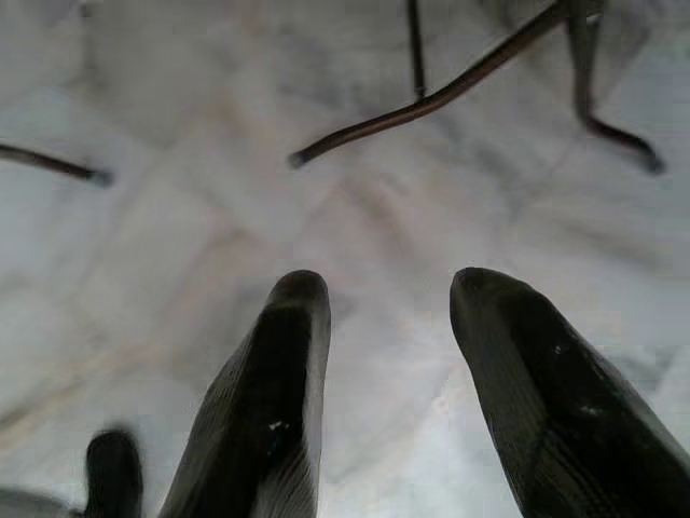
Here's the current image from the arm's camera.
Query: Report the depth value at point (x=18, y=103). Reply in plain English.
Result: The camera is 82.1 cm from point (x=18, y=103).
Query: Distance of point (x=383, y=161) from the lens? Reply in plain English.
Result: 78.0 cm, roughly.
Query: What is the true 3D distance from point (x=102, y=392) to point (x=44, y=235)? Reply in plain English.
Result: It's about 31.0 cm.
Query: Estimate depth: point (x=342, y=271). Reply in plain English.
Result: 71.4 cm, roughly.
